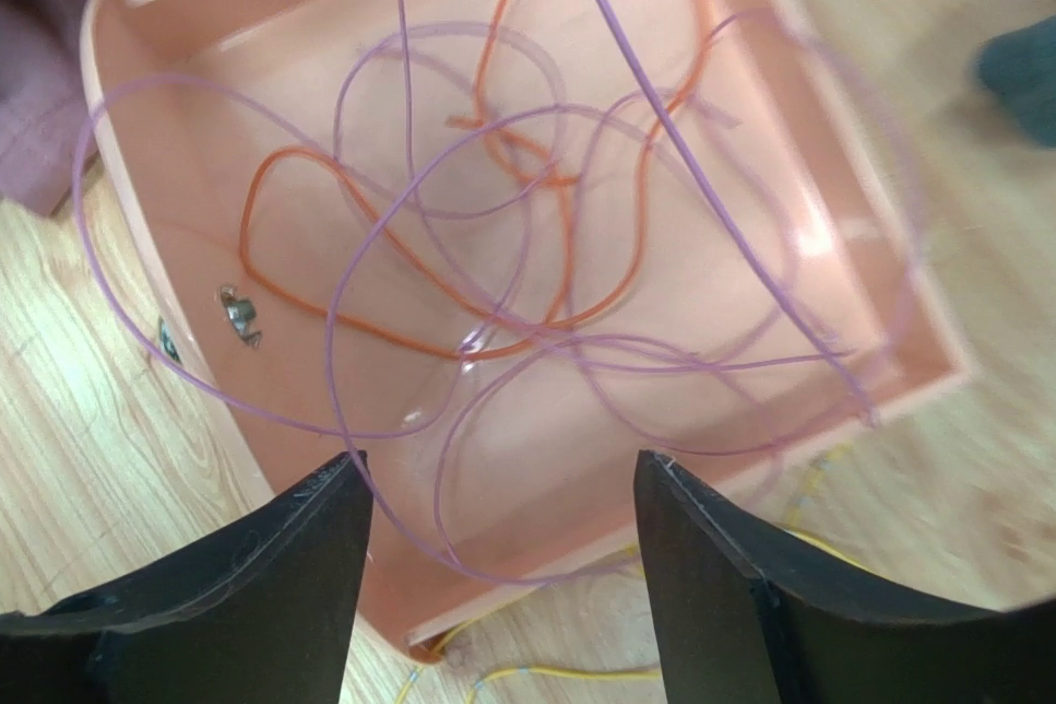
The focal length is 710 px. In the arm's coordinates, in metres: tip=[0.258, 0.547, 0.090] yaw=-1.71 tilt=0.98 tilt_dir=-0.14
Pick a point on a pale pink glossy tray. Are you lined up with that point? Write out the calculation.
Pale pink glossy tray: at (537, 492)
Where the gripper would land if it went straight down: (504, 465)
Gap right in the picture ~ 0.009 m
Gap up in the picture ~ -0.009 m
Picture right, in the arm's axes = (cos(yaw), sin(yaw)) = (cos(-1.71), sin(-1.71)) = (-0.139, -0.990)
Picture up, in the arm's axes = (-sin(yaw), cos(yaw)) = (0.990, -0.139)
Move = gap right * picture right + gap up * picture up = 0.009 * (-0.139, -0.990) + (-0.009) * (0.990, -0.139) = (-0.010, -0.008) m
Target = tip + move = (0.258, 0.547) + (-0.010, -0.008) = (0.248, 0.539) m
Length of the move = sqrt((-0.010)**2 + (-0.008)**2) = 0.013 m
Lined up (within 0.02 m)? 0.013 < 0.02, so yes
